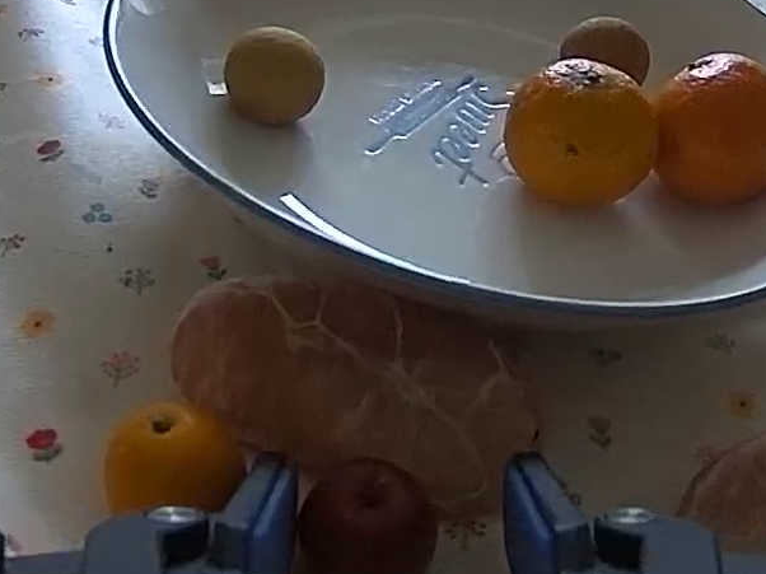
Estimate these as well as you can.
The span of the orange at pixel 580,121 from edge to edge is 4cm.
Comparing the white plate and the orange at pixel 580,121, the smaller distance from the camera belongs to the orange.
